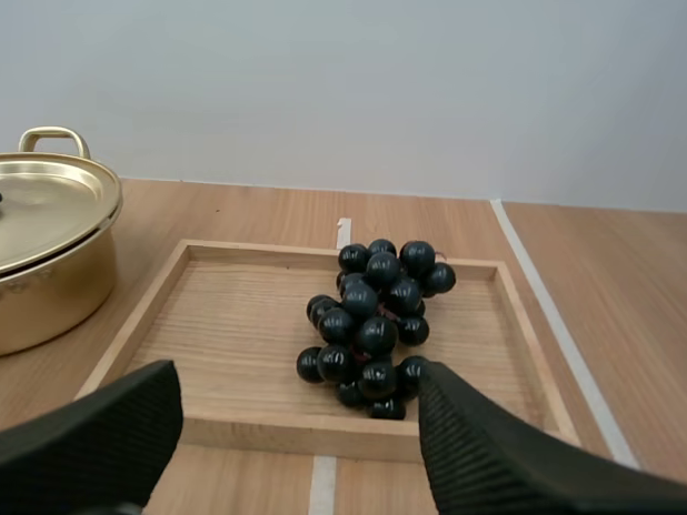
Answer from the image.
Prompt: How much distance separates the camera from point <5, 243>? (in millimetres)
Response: Roughly 254 millimetres.

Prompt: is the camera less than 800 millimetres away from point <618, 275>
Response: yes

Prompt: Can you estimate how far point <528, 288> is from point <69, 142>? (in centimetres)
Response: My estimate is 49.0 centimetres.

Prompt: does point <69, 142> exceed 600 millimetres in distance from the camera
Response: no

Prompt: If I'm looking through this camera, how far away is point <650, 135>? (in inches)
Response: The depth is 16.9 inches.

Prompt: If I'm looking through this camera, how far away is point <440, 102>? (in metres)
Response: The camera is 0.423 metres from point <440, 102>.

